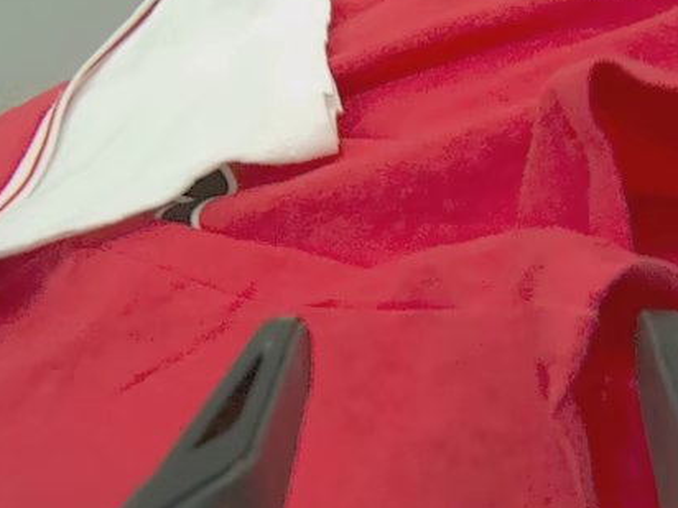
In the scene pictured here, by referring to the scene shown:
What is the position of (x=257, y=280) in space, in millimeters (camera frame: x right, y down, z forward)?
(-19, 6, 197)

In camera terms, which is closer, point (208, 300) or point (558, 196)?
point (558, 196)

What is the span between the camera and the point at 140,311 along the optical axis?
20.9 cm

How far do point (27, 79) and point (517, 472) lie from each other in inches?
14.40

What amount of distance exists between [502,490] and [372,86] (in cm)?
14.0

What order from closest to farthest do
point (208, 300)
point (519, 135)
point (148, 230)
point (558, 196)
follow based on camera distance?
1. point (558, 196)
2. point (519, 135)
3. point (208, 300)
4. point (148, 230)

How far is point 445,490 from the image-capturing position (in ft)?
0.439

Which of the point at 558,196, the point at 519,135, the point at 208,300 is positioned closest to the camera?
the point at 558,196

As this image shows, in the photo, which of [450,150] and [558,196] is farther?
[450,150]

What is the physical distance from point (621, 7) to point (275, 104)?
95 mm

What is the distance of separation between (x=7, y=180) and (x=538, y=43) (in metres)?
0.174

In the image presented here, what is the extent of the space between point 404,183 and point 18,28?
777mm

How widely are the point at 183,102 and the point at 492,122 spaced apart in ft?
0.387

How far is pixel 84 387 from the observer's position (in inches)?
8.14

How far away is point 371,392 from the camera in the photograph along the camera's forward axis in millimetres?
153

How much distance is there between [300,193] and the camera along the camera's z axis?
0.650ft

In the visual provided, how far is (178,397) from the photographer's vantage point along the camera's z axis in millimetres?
193

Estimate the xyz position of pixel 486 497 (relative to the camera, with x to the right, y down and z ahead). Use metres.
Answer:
(0.024, 0.039, 0.128)

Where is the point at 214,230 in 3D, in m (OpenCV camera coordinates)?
(-0.030, -0.006, 0.212)

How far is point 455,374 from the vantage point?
0.139 metres

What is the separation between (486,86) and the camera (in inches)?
8.24

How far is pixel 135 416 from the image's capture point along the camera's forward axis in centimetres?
19.6
